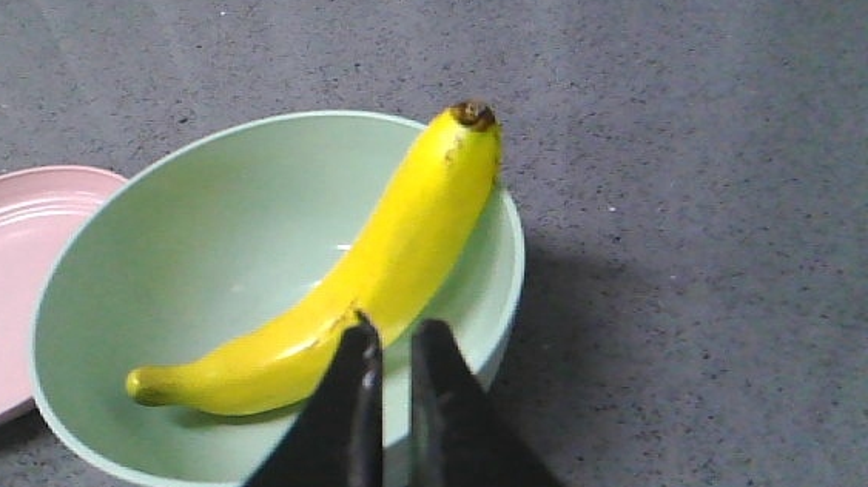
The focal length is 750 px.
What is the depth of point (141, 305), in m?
0.362
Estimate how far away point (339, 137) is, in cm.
37.6
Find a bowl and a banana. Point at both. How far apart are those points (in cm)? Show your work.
Bowl: pixel (222, 235), depth ≈ 38.5 cm
Banana: pixel (410, 242), depth ≈ 31.4 cm
Offset in the image plane ≈ 9.3 cm
Depth offset = 38.5 - 31.4 = 7.1 cm
Total distance = √(offset in the image plane² + depth offset²) = √(9.3² + 7.1²) = 11.7 cm
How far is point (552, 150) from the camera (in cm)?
47.8
